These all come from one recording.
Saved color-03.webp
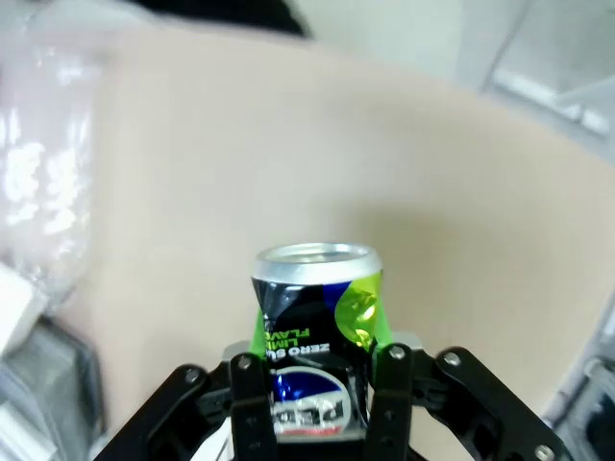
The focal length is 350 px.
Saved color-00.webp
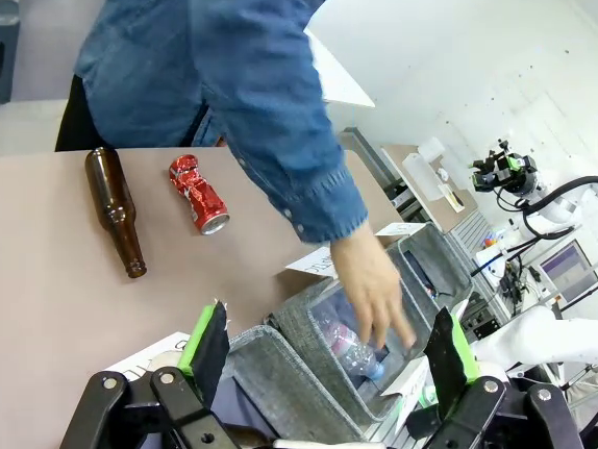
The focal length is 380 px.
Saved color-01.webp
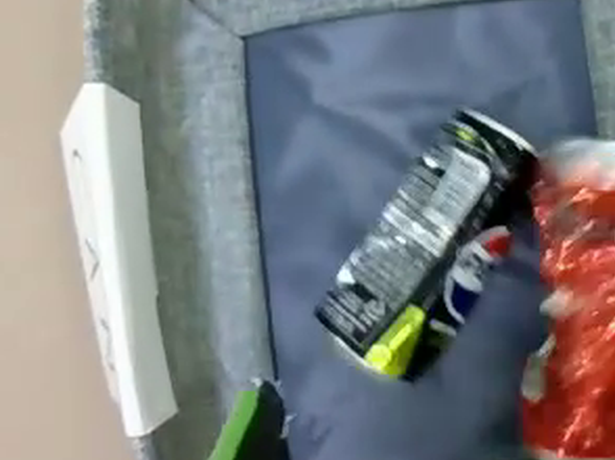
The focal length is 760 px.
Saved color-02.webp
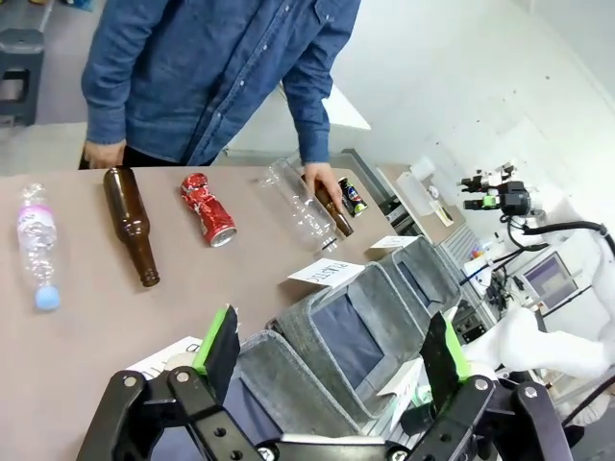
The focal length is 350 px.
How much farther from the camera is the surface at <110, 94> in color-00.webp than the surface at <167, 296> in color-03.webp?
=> 28.5 centimeters.
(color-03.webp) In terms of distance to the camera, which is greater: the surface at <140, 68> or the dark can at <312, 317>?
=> The surface at <140, 68>.
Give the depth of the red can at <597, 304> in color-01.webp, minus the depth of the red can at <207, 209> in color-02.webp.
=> -31.0 centimeters.
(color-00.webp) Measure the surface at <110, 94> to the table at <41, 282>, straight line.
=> 35.9 centimeters.
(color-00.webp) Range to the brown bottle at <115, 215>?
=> 45.7 centimeters.
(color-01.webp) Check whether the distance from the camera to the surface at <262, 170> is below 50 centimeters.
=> Yes.
